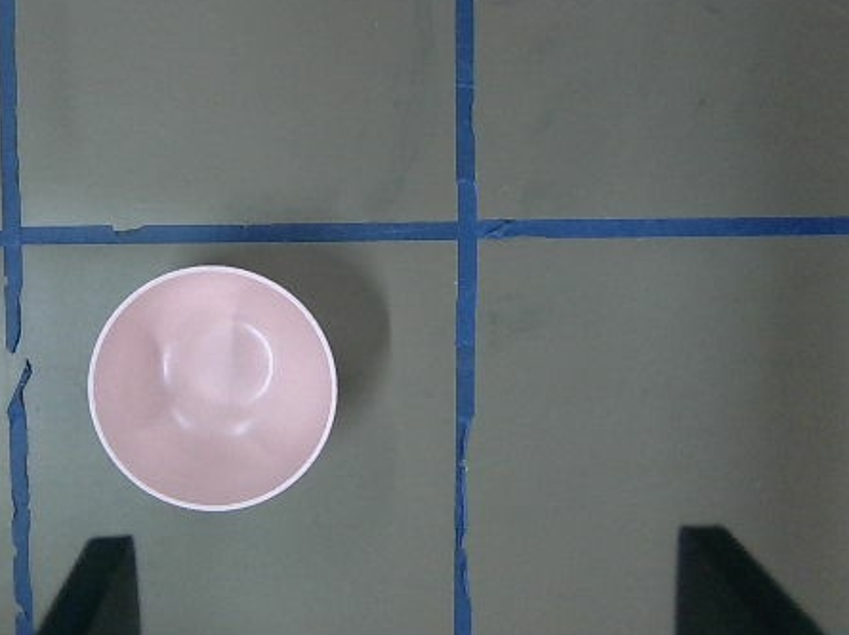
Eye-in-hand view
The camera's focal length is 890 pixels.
<question>Please check if the fingers are aligned to the bowl seen at [212, 388] within 0.04m. Write 1 for yes and 0 for no.</question>
<answer>0</answer>
<question>What depth does the camera see the bowl seen at [212, 388] at (m)? Digits only.</question>
<answer>0.473</answer>
